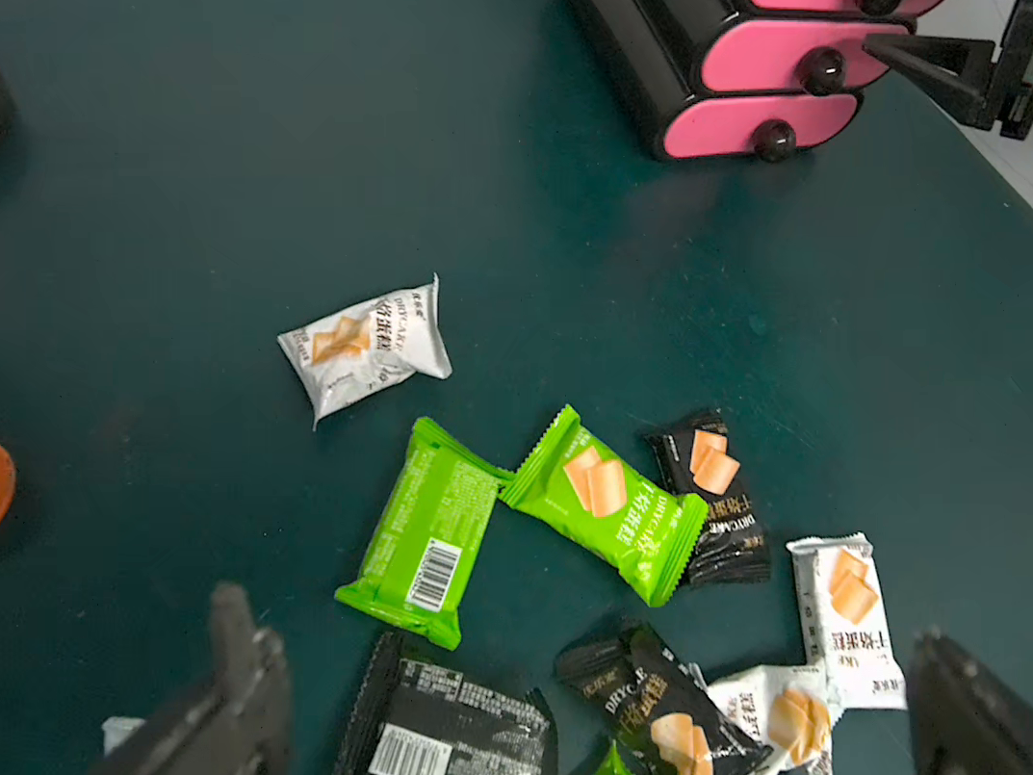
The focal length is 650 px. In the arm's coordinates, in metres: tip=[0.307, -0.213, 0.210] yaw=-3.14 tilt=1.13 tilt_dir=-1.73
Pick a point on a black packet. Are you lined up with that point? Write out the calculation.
Black packet: at (448, 745)
Going straight down, the gripper lands at: (440, 755)
Offset right in the picture ≈ 0.002 m
Offset up in the picture ≈ 0.003 m
Picture right, in the arm's axes = (cos(yaw), sin(yaw)) = (cos(-3.14), sin(-3.14)) = (-1.000, -0.002)
Picture up, in the arm's axes = (-sin(yaw), cos(yaw)) = (0.002, -1.000)
Move = offset right · picture right + offset up · picture up = 0.002 · (-1.000, -0.002) + 0.003 · (0.002, -1.000) = (-0.002, -0.003) m
New position = tip + move = (0.307, -0.213) + (-0.002, -0.003) = (0.305, -0.216) m
Length of the move = √((-0.002)² + (-0.003)²) = 0.004 m
Lined up (within 0.02 m)? 0.004 < 0.02, so yes
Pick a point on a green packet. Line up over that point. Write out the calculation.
Green packet: at (422, 549)
Going straight down, the gripper lands at: (440, 755)
Offset right in the picture ≈ -0.017 m
Offset up in the picture ≈ 0.068 m
Picture right, in the arm's axes = (cos(yaw), sin(yaw)) = (cos(-3.14), sin(-3.14)) = (-1.000, -0.002)
Picture up, in the arm's axes = (-sin(yaw), cos(yaw)) = (0.002, -1.000)
Move = offset right · picture right + offset up · picture up = -0.017 · (-1.000, -0.002) + 0.068 · (0.002, -1.000) = (0.017, -0.068) m
New position = tip + move = (0.307, -0.213) + (0.017, -0.068) = (0.324, -0.281) m
Length of the move = √(0.017² + (-0.068)²) = 0.070 m
Already lined up (within 0.02 m)? 0.070 ≥ 0.02, so no
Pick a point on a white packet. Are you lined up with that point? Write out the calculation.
White packet: at (364, 348)
Going straight down, the gripper lands at: (440, 755)
Offset right in the picture ≈ -0.057 m
Offset up in the picture ≈ 0.148 m
Picture right, in the arm's axes = (cos(yaw), sin(yaw)) = (cos(-3.14), sin(-3.14)) = (-1.000, -0.002)
Picture up, in the arm's axes = (-sin(yaw), cos(yaw)) = (0.002, -1.000)
Move = offset right · picture right + offset up · picture up = -0.057 · (-1.000, -0.002) + 0.148 · (0.002, -1.000) = (0.057, -0.148) m
New position = tip + move = (0.307, -0.213) + (0.057, -0.148) = (0.364, -0.361) m
Length of the move = √(0.057² + (-0.148)²) = 0.159 m
Lined up (within 0.02 m)? 0.159 ≥ 0.02, so no
